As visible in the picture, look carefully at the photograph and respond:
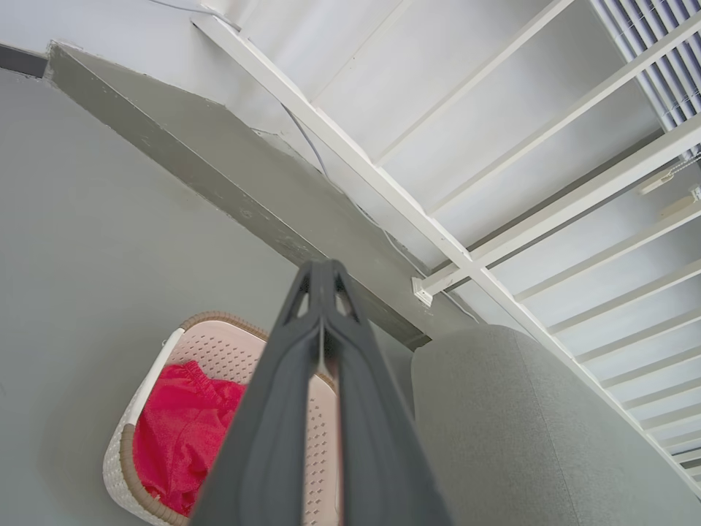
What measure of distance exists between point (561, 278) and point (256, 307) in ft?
2.711

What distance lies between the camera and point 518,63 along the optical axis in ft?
2.908

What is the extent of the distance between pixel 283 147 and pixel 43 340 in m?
0.727

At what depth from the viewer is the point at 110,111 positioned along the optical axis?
61.7 cm

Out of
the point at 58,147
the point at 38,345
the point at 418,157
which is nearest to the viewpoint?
the point at 38,345

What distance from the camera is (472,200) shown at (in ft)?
3.584

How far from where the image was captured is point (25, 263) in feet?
1.376

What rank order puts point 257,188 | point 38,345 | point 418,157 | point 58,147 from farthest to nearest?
point 418,157
point 257,188
point 58,147
point 38,345

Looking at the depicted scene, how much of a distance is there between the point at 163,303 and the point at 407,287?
2.224 feet

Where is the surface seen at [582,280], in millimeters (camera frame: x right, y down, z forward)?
(657, 48, 1088)

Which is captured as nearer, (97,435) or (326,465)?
(97,435)

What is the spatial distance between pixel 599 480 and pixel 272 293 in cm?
60.2

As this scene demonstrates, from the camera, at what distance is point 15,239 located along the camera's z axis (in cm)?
42.4

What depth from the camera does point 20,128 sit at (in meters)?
0.500

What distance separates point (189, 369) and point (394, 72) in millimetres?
845

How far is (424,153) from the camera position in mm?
1039

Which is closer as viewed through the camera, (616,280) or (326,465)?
(326,465)

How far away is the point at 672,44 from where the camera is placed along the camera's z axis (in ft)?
2.116

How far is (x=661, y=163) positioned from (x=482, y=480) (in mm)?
738

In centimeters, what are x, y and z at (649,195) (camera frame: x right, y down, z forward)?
(81.0, -18.5, 103.3)

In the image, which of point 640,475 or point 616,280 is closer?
point 640,475

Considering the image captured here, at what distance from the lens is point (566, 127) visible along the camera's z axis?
0.947 m

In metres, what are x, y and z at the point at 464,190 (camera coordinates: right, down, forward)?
(0.260, -0.169, 0.854)
